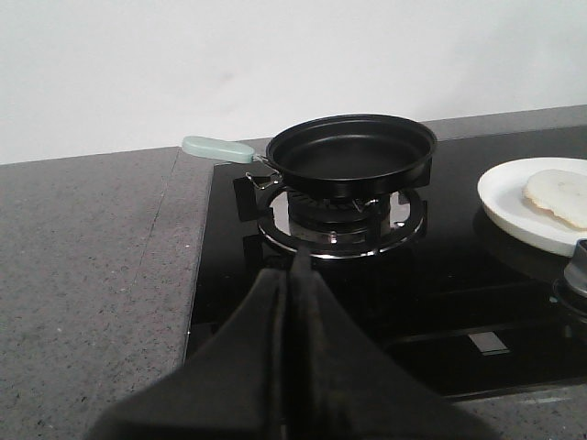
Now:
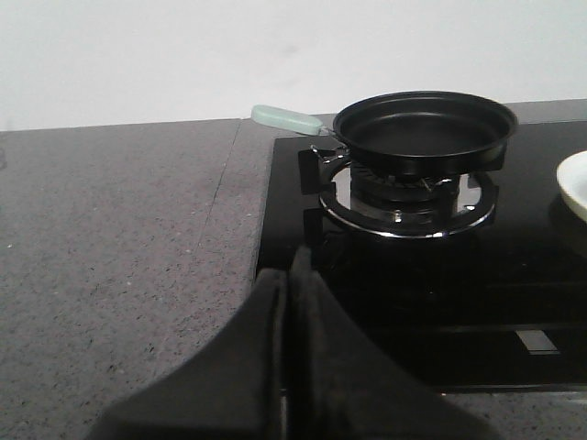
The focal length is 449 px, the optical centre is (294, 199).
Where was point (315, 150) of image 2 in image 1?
[250, 178]
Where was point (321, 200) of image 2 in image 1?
[259, 226]
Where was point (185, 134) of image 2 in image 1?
[121, 165]
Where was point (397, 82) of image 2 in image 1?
[331, 104]
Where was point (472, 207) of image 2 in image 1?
[402, 223]
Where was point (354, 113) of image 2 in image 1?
[286, 139]
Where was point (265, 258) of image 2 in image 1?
[203, 290]
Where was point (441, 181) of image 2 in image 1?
[369, 202]
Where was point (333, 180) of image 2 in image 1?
[270, 205]
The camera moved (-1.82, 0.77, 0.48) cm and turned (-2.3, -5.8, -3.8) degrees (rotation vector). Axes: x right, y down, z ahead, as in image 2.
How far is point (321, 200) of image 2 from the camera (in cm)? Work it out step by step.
In image 1: (259, 226)
Lens distortion: small
Without the rotation = (259, 226) rotated by (2.3, 5.8, 3.8) degrees = (303, 207)
Shift in x = 303 - 321 = -18 px
Pixels from centre = 303 - 294 = 9 px
Depth = (focal length * move right - pixels from centre * move ahead) / shift = (449 * (-1.82) - 9 * 0.48) / (-18) = (-817.18 - 4.32) / (-18) = -821.5 / (-18) = 45.6 cm
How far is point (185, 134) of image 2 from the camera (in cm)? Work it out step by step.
In image 1: (121, 165)
Lens distortion: small
Without the rotation = (121, 165) rotated by (2.3, 5.8, 3.8) degrees = (174, 139)
Shift in x = 174 - 185 = -11 px
Pixels from centre = 174 - 294 = -120 px
Depth = (focal length * move right - pixels from centre * move ahead) / shift = (449 * (-1.82) - (-120) * 0.48) / (-11) = (-817.18 - (-57.6)) / (-11) = -759.58 / (-11) = 69.1 cm
